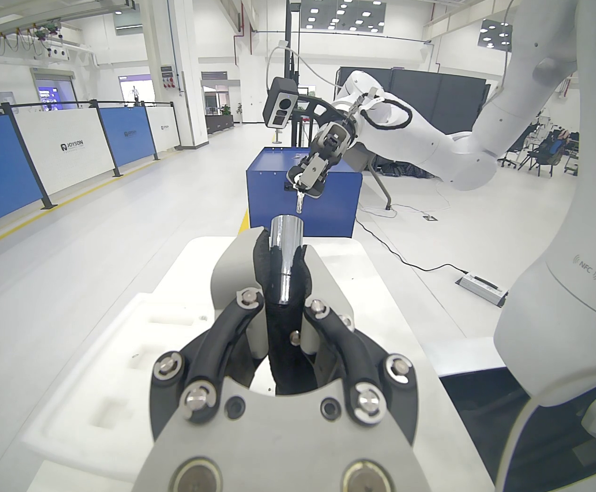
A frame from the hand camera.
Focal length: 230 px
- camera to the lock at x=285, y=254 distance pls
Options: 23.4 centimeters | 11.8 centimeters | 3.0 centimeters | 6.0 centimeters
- 11.8 centimeters
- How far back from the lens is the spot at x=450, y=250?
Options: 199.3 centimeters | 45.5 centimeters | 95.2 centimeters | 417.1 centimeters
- 199.3 centimeters
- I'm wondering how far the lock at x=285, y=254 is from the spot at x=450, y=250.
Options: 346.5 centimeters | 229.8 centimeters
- 229.8 centimeters
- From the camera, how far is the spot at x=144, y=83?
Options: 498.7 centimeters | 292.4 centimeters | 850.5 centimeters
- 498.7 centimeters
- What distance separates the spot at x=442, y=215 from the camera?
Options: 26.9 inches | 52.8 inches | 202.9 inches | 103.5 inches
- 103.5 inches
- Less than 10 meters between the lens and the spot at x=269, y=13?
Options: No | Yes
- Yes
